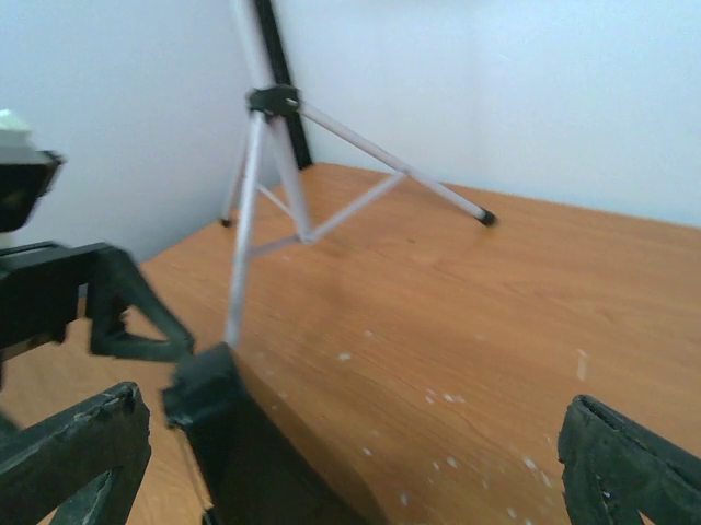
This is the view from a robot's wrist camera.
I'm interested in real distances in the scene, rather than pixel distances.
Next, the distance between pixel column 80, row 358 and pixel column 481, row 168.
0.614 metres

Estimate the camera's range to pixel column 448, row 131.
0.676 metres

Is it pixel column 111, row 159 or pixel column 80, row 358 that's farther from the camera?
pixel column 111, row 159

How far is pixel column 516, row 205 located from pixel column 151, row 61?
0.621 metres

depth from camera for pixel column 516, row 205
0.618 metres

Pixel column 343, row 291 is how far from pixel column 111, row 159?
0.460 metres

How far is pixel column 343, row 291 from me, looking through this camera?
0.528 metres

